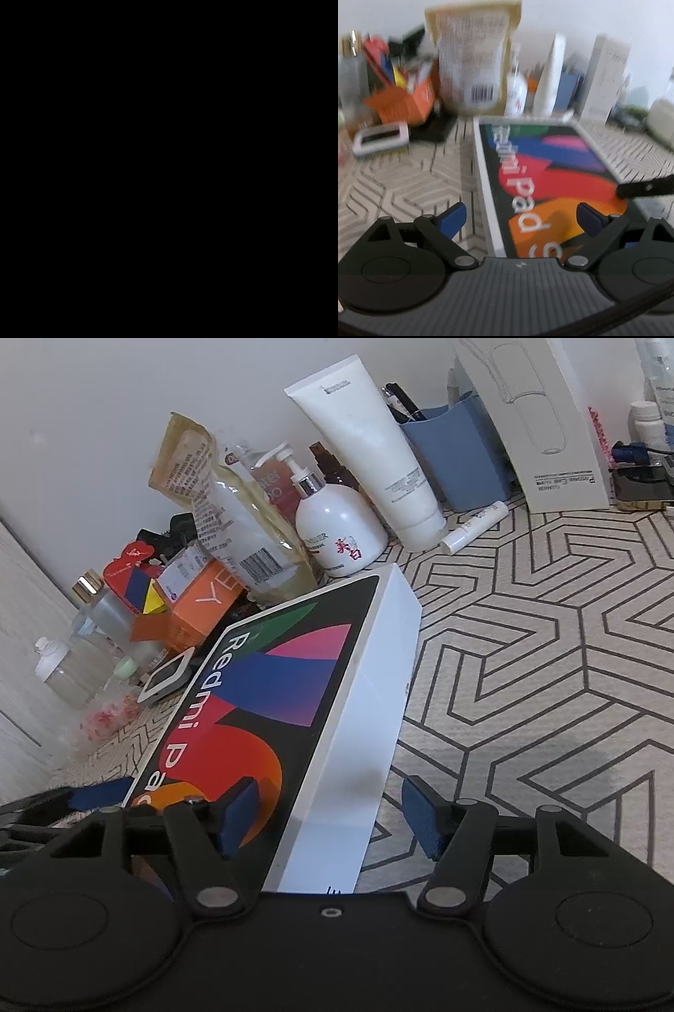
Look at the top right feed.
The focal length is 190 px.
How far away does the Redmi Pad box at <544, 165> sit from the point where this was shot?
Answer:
The camera sees the Redmi Pad box at <544, 165> at a depth of 21.5 centimetres.
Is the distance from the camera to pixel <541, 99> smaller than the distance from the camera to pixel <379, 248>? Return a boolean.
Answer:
false
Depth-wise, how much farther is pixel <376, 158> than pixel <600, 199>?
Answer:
Pixel <376, 158> sits deeper in the scene than pixel <600, 199>, by 6.0 centimetres.
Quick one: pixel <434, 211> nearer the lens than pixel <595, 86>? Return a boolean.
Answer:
true
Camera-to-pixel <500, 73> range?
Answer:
From the lens, pixel <500, 73> is about 30.3 centimetres away.
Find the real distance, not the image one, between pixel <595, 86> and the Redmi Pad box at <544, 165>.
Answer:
Measured point to point, pixel <595, 86> and the Redmi Pad box at <544, 165> are 29.3 centimetres apart.
